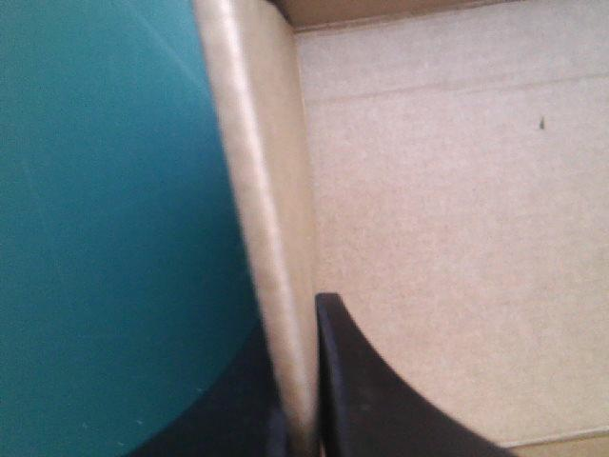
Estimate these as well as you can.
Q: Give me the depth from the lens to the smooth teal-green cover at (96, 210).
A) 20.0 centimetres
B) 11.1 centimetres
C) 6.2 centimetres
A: A
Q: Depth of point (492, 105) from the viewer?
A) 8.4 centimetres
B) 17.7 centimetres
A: B
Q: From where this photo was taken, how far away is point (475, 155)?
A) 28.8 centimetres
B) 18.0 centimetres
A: B
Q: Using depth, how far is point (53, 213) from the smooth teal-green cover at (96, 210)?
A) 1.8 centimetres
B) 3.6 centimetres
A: A
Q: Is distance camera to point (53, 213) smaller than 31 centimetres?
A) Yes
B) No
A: A
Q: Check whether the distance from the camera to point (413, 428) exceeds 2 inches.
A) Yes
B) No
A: A
